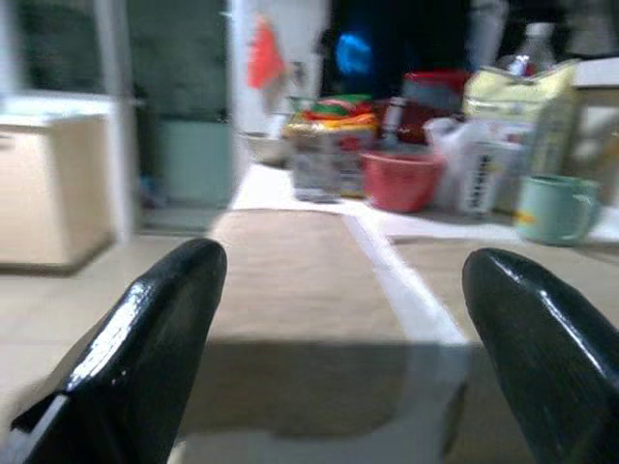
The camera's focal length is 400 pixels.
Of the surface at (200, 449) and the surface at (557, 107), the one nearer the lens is the surface at (200, 449).
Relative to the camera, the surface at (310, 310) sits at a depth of 299 millimeters.
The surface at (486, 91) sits 630 millimeters from the camera.
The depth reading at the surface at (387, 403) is 284 millimeters.
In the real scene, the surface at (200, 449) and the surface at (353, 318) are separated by 140 millimeters, point to point.
